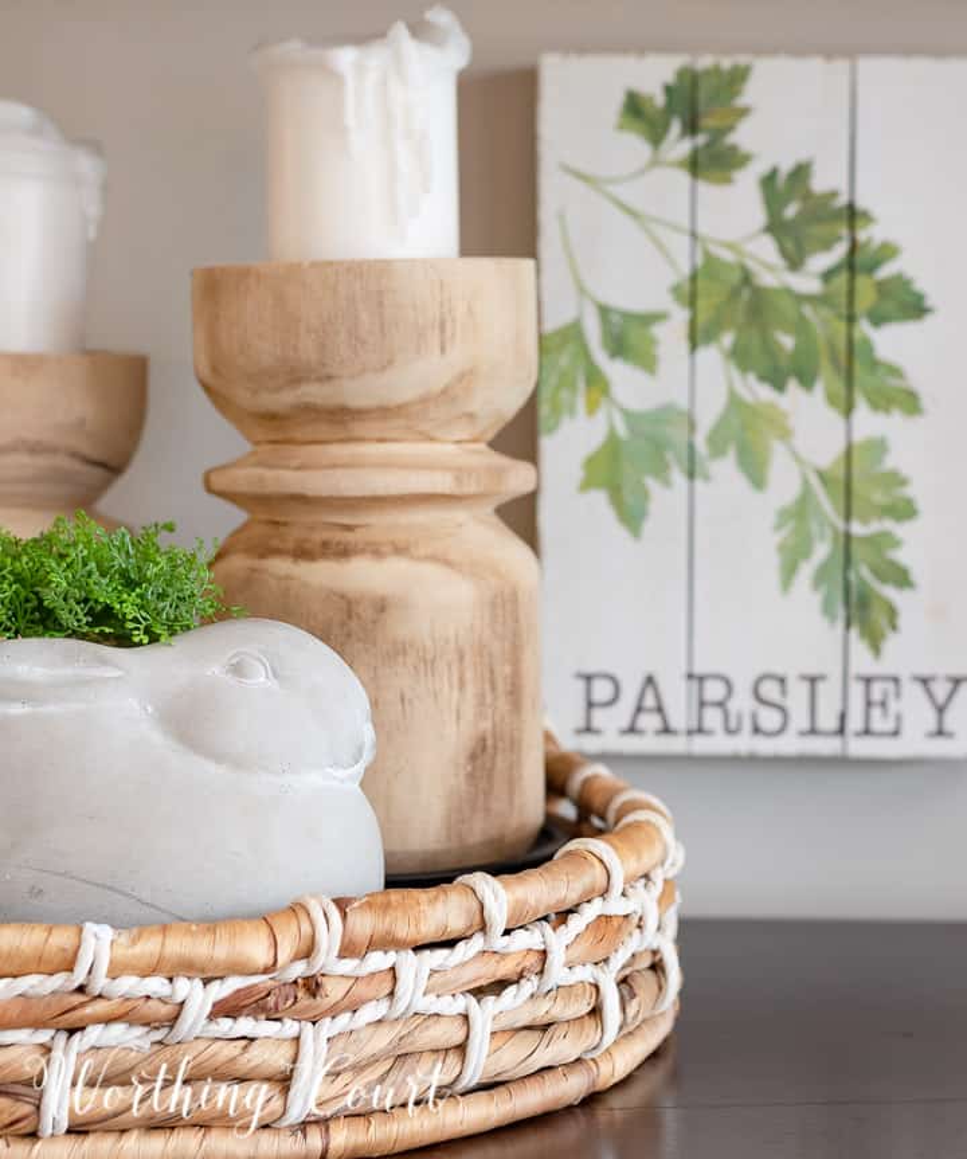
the wooden candlestick at (392, 517) physical width (cm): 12.8
the wooden candlestick at (392, 517) longest dimension (cm): 24.0
depth of the wooden candlestick at (392, 517) (cm): 94.7
